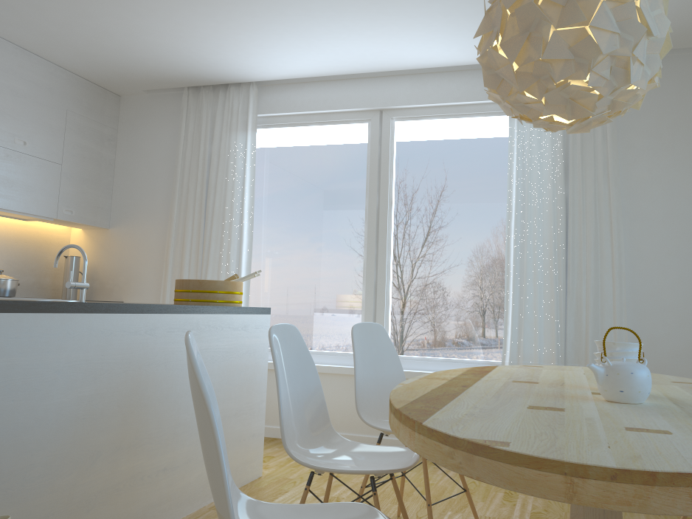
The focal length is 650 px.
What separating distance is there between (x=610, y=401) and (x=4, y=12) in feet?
13.4

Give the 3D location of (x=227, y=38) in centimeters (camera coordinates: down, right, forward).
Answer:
(-146, -78, 426)

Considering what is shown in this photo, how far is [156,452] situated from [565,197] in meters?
2.96

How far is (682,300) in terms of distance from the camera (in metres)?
4.09

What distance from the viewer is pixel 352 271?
16.1 ft

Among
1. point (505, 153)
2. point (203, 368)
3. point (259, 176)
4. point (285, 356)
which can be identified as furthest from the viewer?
point (259, 176)

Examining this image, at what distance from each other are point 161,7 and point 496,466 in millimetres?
3540

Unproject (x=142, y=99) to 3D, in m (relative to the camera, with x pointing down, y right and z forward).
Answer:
(-1.36, -1.74, 5.52)

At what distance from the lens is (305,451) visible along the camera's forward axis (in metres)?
2.24

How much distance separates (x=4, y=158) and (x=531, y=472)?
14.4 ft

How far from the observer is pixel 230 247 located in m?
5.02

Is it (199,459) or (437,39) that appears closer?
(199,459)

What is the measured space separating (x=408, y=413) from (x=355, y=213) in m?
3.47

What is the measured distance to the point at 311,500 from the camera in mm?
3342

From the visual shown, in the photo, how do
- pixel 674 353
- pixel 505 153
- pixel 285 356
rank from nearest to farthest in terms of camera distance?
pixel 285 356 → pixel 674 353 → pixel 505 153

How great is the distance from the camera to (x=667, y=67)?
13.8ft

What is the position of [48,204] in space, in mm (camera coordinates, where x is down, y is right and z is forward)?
(-406, -2205, 4863)

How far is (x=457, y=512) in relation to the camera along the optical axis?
10.6 feet

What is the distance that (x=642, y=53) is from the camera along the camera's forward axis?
1.96 meters

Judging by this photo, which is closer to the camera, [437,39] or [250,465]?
[250,465]

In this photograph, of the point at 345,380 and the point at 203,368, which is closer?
the point at 203,368

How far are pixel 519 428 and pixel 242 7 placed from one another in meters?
3.20

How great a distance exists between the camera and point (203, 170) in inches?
204
